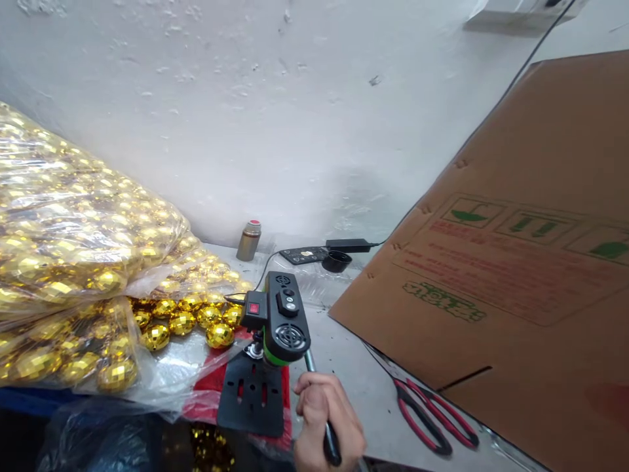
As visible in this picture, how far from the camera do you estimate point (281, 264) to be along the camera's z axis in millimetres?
559

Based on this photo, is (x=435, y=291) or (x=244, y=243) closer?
(x=435, y=291)

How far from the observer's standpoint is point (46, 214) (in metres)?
0.217

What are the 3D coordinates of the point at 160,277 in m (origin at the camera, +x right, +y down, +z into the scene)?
(-0.280, 0.107, 0.314)

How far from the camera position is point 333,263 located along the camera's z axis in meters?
0.575

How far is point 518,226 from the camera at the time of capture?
400 millimetres

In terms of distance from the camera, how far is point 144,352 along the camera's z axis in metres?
0.274

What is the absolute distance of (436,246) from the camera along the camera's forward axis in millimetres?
446

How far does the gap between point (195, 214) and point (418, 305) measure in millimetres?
739

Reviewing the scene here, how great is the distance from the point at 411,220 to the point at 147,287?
502 millimetres

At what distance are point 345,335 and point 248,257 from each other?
400 mm

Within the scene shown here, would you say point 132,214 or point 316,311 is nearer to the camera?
point 132,214

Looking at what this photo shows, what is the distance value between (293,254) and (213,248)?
1.177ft

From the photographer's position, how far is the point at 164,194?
64.6cm

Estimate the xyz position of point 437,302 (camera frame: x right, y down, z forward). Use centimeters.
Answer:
(20.6, 15.9, 47.0)

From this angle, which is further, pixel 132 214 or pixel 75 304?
pixel 132 214

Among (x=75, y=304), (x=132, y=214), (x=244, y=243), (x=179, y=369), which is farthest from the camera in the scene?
(x=244, y=243)

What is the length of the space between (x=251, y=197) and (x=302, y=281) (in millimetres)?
410

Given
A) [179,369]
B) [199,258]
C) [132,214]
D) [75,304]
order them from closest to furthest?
1. [75,304]
2. [179,369]
3. [132,214]
4. [199,258]

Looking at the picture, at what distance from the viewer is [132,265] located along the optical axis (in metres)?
0.259

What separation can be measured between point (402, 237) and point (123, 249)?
0.508 m

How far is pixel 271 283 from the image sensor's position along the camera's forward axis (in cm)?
32.1

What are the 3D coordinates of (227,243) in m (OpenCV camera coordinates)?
(-0.347, 0.044, 0.781)
